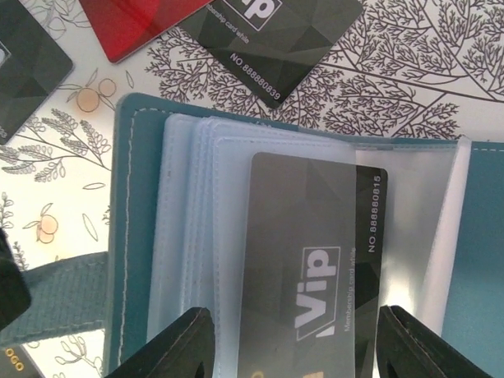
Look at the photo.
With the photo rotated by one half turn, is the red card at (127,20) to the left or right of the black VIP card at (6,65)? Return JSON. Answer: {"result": "left"}
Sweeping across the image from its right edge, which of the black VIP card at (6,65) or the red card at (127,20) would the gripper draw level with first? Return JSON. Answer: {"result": "the red card"}
